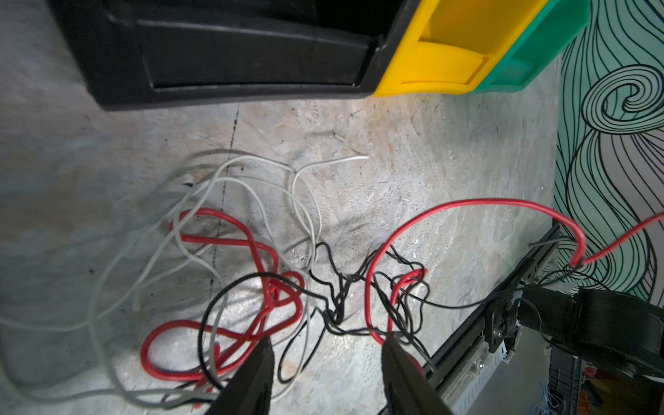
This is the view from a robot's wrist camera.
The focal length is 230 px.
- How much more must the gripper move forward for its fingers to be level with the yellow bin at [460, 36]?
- 16.0 cm
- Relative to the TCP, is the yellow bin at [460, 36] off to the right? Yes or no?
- yes
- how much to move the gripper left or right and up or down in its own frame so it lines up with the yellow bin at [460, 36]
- right by 10.8 cm, up by 12.2 cm
